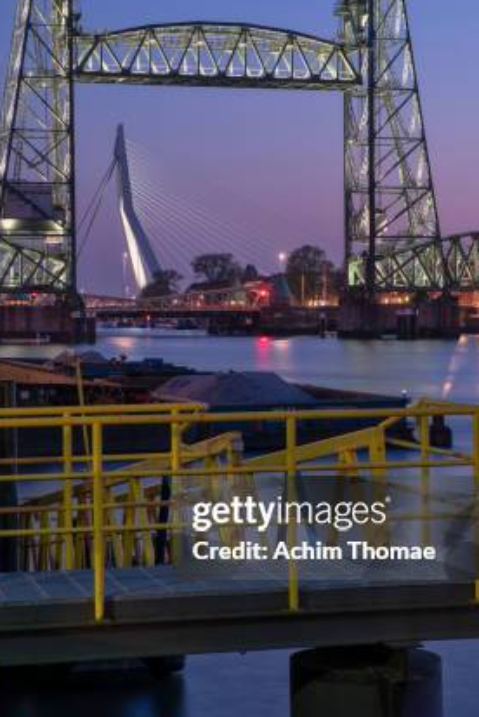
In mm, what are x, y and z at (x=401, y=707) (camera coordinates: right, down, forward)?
(901, 1936, 9408)

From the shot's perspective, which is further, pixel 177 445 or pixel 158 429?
pixel 158 429

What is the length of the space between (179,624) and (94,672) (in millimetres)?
7492

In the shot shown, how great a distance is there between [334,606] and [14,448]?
987 cm

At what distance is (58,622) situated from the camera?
940 cm

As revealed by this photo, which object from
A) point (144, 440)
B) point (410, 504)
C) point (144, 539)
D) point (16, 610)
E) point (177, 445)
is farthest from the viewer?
point (144, 440)

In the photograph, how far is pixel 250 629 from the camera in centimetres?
956

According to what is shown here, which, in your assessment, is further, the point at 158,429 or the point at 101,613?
the point at 158,429

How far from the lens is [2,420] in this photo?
9.89 m

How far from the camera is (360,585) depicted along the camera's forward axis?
381 inches

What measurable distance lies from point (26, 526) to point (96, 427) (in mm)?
10008

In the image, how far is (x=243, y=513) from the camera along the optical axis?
13.0 meters

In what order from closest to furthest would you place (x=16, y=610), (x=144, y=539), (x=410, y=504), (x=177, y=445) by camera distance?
1. (x=16, y=610)
2. (x=177, y=445)
3. (x=144, y=539)
4. (x=410, y=504)

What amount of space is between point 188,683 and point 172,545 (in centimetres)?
480

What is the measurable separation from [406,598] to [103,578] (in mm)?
1724

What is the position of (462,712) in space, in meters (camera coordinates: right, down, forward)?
(2.20, 3.49, 16.72)

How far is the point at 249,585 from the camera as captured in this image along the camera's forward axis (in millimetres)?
9787

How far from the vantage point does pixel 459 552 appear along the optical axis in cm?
1089

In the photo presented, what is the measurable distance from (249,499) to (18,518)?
563cm

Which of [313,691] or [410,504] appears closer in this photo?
[313,691]

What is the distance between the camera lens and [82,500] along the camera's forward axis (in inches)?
739

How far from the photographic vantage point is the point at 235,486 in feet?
45.1

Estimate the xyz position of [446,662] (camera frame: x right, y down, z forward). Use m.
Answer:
(2.29, 3.36, 18.72)
